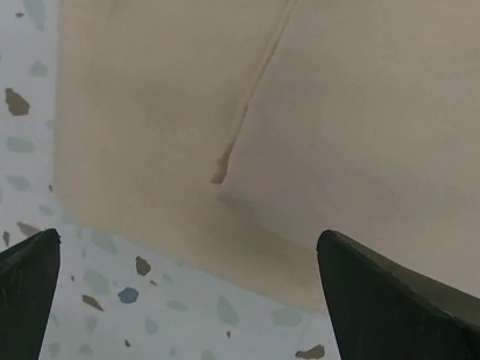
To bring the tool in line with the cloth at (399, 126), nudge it right.
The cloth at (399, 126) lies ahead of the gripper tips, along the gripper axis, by 67 mm.
